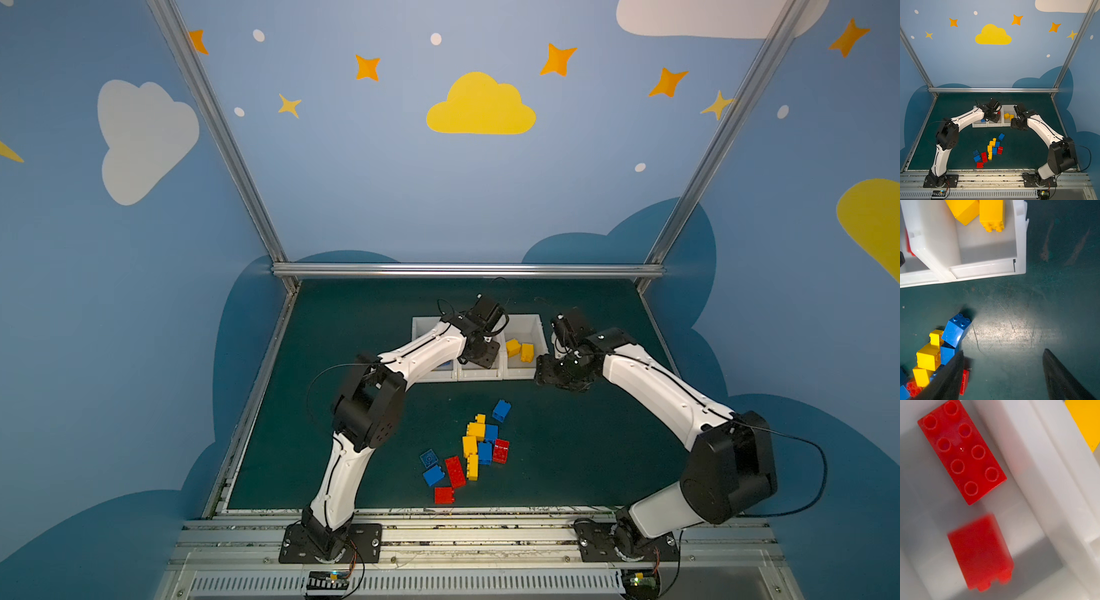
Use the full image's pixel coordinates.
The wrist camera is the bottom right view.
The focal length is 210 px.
the long red brick at pixel (x=962, y=449) depth from viewpoint: 14 cm
the long red brick at pixel (x=962, y=449) width across: 3 cm
the small red brick at pixel (x=980, y=551) z distance from camera: 14 cm
the small red brick at pixel (x=980, y=551) physical width: 3 cm
the long red brick at pixel (x=962, y=449) estimated length: 6 cm
